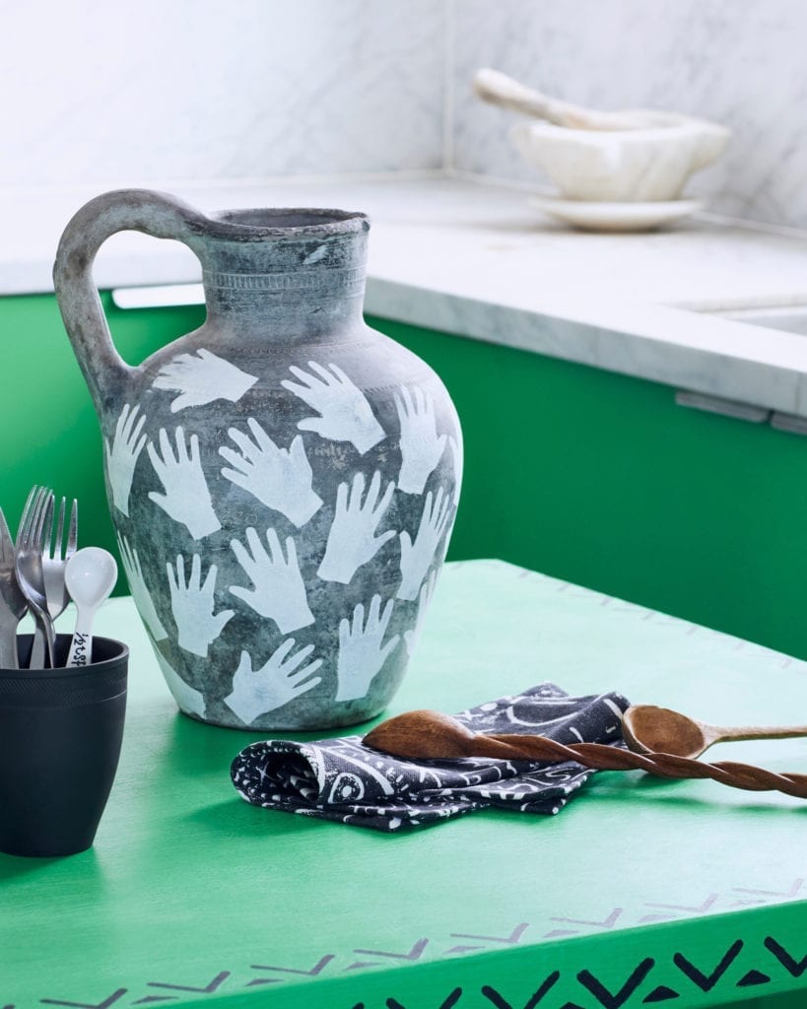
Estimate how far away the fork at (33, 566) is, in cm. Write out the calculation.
Opposite edges: (35, 486), (34, 668)
True size ≈ 10.8 cm
Apparent size = √((35 - 34)² + (668 - 486)²) = 182 px
Focal length ≈ 3240 px
Depth = focal length · true size / apparent size = 3240 · 10.8 / 182 = 192.3 cm
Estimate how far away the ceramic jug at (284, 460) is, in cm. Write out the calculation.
Opposite edges: (169, 196), (301, 731)
True size ≈ 34.4 cm
Apparent size = √((301 - 169)² + (731 - 196)²) = 551 px
Depth = focal length · true size / apparent size = 3240 · 34.4 / 551 = 202.3 cm
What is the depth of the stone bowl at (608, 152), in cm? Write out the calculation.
Opposite edges: (520, 152), (728, 139)
True size ≈ 25.4 cm
Apparent size = √((728 - 520)² + (152 - 139)²) = 208 px
Depth = focal length · true size / apparent size = 3240 · 25.4 / 208 = 395.7 cm
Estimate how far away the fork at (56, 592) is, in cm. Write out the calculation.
Opposite edges: (63, 497), (49, 667)
True size ≈ 10.1 cm
Apparent size = √((63 - 49)² + (667 - 497)²) = 171 px
Depth = focal length · true size / apparent size = 3240 · 10.1 / 171 = 191.4 cm
